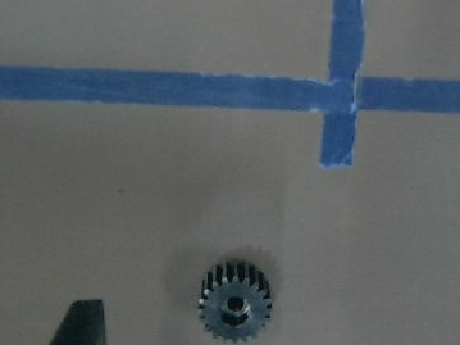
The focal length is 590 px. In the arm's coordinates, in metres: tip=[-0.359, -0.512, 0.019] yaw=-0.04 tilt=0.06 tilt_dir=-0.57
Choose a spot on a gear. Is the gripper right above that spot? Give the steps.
Gear: at (232, 300)
Going straight down, the gripper lands at: (273, 276)
Error right in the picture ≈ -0.013 m
Error up in the picture ≈ -0.006 m
Picture right, in the arm's axes = (cos(yaw), sin(yaw)) = (cos(-0.04), sin(-0.04)) = (0.999, -0.040)
Picture up, in the arm's axes = (-sin(yaw), cos(yaw)) = (0.040, 0.999)
Move = error right · picture right + error up · picture up = -0.013 · (0.999, -0.040) + (-0.006) · (0.040, 0.999) = (-0.013, -0.005) m
Goal = tip + move = (-0.359, -0.512) + (-0.013, -0.005) = (-0.372, -0.517) m
Length of the move = √((-0.013)² + (-0.005)²) = 0.014 m
Lined up (within 0.02 m)? 0.014 < 0.02, so yes
